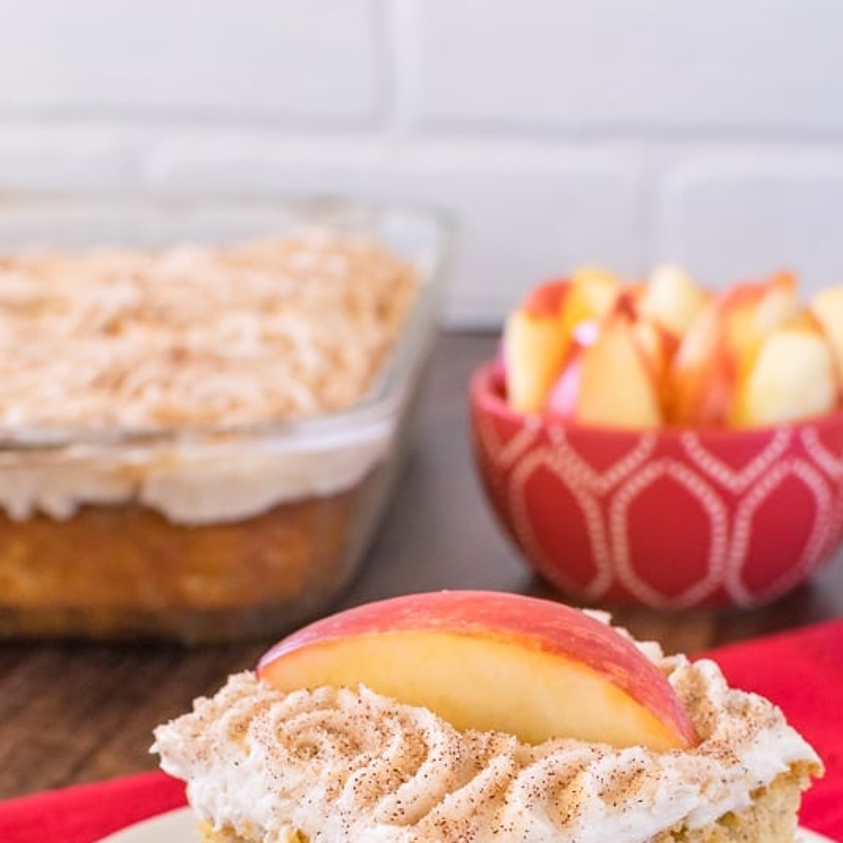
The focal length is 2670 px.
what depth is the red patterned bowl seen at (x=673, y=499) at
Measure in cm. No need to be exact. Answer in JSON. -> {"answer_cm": 63}
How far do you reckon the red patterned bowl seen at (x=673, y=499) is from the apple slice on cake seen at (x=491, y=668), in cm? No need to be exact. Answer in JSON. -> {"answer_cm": 21}
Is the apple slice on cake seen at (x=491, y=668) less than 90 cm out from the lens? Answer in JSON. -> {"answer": true}
